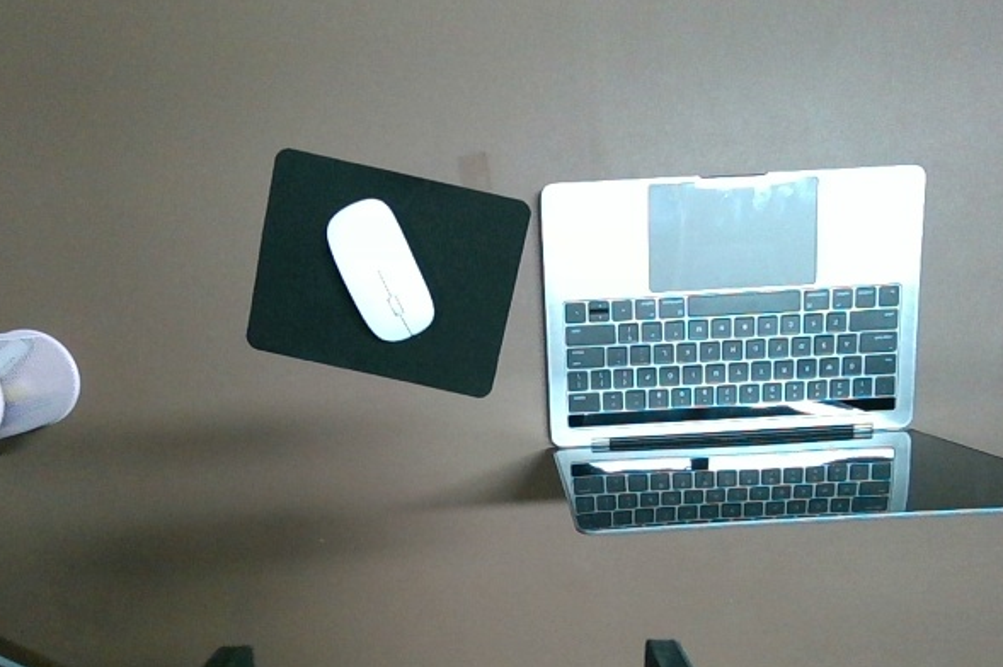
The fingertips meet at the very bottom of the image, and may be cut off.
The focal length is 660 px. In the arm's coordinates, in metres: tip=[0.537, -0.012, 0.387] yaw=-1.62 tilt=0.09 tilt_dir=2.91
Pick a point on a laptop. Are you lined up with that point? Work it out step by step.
Laptop: at (734, 315)
Where the gripper would land: (491, 398)
Gap right in the picture ≈ 0.198 m
Gap up in the picture ≈ 0.066 m
Picture right, in the arm's axes = (cos(yaw), sin(yaw)) = (cos(-1.62), sin(-1.62)) = (-0.049, -0.999)
Picture up, in the arm's axes = (-sin(yaw), cos(yaw)) = (0.999, -0.049)
Move = gap right × picture right + gap up × picture up = 0.198 × (-0.049, -0.999) + 0.066 × (0.999, -0.049) = (0.056, -0.201) m
New position = tip + move = (0.537, -0.012) + (0.056, -0.201) = (0.593, -0.213) m
Length of the move = √(0.056² + (-0.201)²) = 0.209 m
Lined up (within 0.02 m)? 0.209 ≥ 0.02, so no
